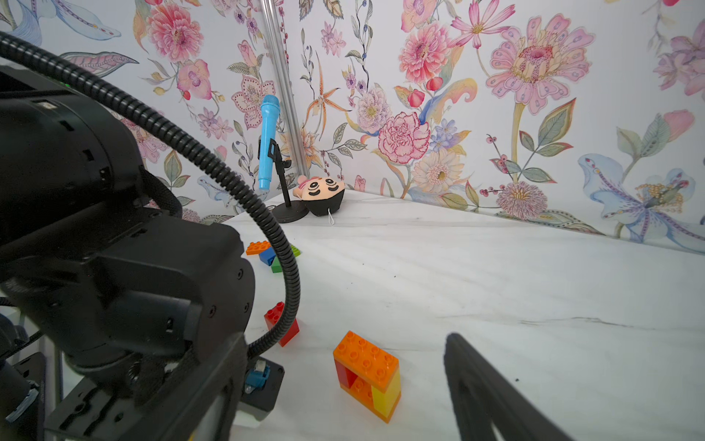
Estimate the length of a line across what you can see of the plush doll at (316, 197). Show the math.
Real span ≈ 8.8 cm
Opposite edges: (312, 212), (322, 178)
Span in pixels = sqrt((322 - 312)^2 + (212 - 178)^2) = 35 px
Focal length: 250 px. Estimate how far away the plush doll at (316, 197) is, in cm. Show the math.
Depth = focal length * real span / span in pixels = 250 * 8.8 / 35 = 62.9 cm
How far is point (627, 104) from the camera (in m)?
0.403
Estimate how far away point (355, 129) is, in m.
0.749
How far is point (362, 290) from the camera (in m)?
0.417
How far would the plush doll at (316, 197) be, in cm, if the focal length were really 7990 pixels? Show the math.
Depth = focal length * real span / span in pixels = 7990 * 8.8 / 35 = 2008.9 cm
